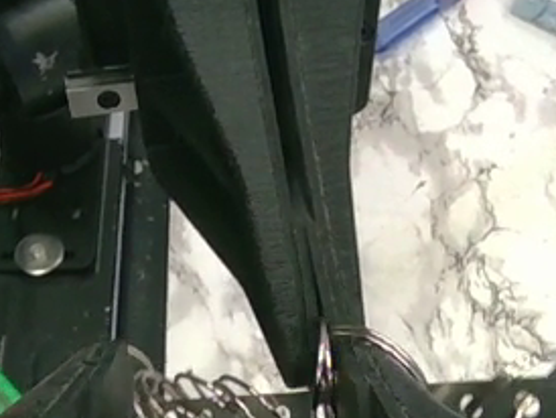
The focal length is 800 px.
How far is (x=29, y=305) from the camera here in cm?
47.2

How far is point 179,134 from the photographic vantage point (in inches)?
7.49

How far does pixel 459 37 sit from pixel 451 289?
229mm

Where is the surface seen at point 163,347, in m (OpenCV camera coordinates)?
(-0.067, 0.082, 0.463)

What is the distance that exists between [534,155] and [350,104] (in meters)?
0.436

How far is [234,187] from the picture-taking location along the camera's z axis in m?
0.156

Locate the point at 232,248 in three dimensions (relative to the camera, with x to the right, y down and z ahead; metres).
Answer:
(-0.010, 0.009, 0.176)

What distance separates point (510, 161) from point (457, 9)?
0.156 metres

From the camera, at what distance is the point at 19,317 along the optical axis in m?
0.467

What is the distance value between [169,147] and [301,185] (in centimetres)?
5.4

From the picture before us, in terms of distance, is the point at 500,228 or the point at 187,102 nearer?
the point at 187,102

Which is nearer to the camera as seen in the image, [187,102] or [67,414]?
[67,414]

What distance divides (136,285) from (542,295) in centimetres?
25.0

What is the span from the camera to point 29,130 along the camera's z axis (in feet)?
1.577

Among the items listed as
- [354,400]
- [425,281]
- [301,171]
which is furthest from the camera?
[425,281]

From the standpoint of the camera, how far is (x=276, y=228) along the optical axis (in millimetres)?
151

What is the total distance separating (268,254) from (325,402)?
3.3 centimetres

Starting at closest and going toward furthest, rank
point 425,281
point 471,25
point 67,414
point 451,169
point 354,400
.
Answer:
point 67,414, point 354,400, point 425,281, point 451,169, point 471,25

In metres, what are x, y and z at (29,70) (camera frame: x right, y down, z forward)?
(-0.131, -0.073, 0.421)

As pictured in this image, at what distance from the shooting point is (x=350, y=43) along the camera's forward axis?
15.4 cm

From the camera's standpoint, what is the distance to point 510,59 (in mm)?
614

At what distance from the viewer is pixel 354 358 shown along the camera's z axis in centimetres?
13.2

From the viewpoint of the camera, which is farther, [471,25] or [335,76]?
[471,25]
